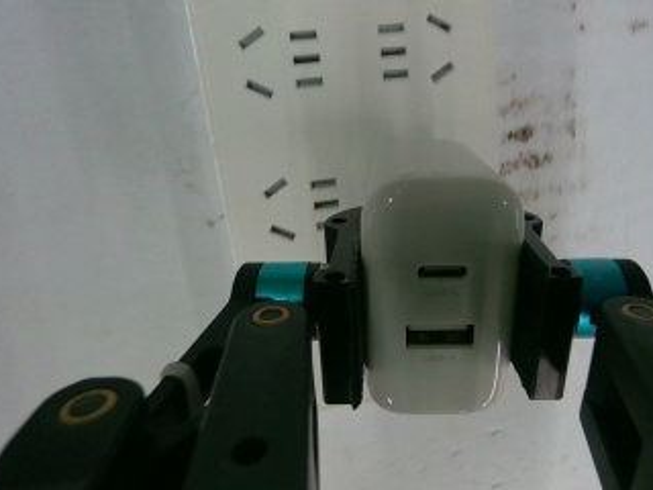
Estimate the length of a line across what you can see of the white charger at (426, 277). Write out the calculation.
True span ~ 3.1 cm
Endpoints: (366, 277), (517, 277)
Apparent span = 517 - 366 = 151 px
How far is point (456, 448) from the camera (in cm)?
19.6
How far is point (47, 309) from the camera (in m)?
0.16
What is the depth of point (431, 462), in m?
0.20
